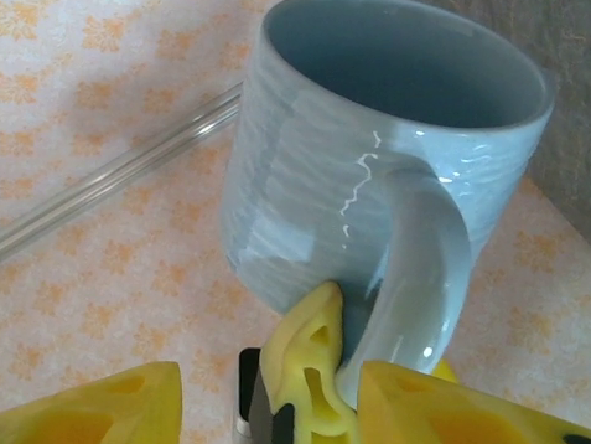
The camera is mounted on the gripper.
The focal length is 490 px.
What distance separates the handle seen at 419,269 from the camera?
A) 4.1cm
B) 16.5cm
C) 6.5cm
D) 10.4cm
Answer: D) 10.4cm
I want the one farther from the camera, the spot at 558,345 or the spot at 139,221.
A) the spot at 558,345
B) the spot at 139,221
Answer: B) the spot at 139,221
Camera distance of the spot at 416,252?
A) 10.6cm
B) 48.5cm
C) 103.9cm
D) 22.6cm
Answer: A) 10.6cm
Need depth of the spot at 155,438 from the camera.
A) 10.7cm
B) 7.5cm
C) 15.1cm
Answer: B) 7.5cm
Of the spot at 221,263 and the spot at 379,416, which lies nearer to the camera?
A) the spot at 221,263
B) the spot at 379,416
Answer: B) the spot at 379,416
